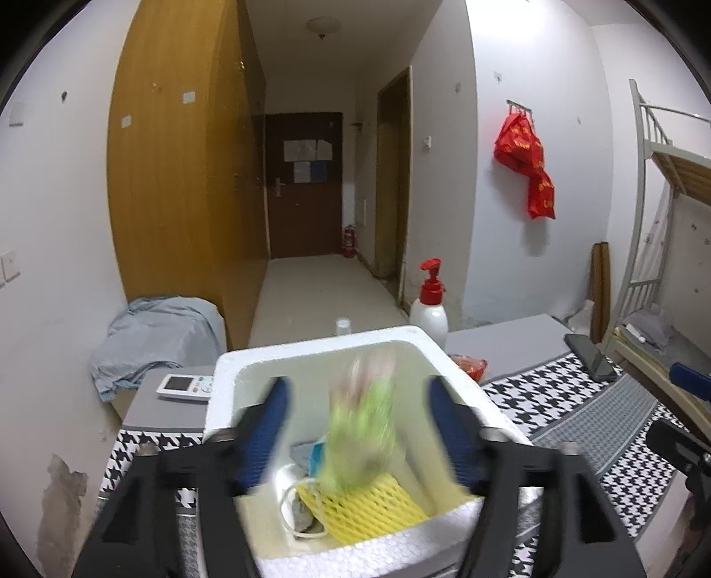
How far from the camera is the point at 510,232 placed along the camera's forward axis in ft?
4.344

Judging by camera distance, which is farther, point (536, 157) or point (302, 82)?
point (302, 82)

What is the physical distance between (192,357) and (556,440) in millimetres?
1142

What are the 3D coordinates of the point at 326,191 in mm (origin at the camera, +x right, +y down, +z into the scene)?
(-420, -1603, 3483)

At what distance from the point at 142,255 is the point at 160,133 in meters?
0.606

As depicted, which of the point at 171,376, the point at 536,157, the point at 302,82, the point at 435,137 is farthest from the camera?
the point at 302,82

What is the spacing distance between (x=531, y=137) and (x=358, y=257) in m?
2.836

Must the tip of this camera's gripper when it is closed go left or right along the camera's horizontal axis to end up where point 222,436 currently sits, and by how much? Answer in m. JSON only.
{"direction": "left", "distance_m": 0.041}

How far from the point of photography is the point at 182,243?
107.6 cm

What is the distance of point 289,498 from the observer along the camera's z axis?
0.211 metres

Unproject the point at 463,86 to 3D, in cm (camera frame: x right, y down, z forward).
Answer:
(56.9, -120.3, 102.4)

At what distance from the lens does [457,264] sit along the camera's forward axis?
4.804ft

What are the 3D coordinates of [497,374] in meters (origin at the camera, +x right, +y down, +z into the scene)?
(0.237, 0.111, 0.414)

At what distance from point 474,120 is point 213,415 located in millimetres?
1516

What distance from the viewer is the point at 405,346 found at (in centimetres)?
22.1

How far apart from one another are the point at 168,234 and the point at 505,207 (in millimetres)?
1719

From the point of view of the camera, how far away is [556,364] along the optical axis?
42.2 cm

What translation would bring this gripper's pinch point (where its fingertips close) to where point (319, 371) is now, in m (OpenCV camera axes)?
(-0.030, 0.015, 0.081)

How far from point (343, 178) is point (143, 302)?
3071 millimetres

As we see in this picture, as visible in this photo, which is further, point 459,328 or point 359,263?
point 359,263

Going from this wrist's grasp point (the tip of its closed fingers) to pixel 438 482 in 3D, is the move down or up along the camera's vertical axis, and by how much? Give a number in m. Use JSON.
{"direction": "down", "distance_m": 0.108}

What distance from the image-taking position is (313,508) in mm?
179

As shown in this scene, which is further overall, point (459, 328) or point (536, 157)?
point (459, 328)

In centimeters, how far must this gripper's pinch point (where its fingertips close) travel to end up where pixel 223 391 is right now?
9.8

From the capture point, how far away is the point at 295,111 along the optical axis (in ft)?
9.455

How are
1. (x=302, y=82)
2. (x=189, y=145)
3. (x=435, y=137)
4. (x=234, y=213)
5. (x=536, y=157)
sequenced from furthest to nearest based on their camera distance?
(x=302, y=82) > (x=234, y=213) > (x=435, y=137) > (x=536, y=157) > (x=189, y=145)

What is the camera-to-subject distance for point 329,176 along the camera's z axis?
3399 mm
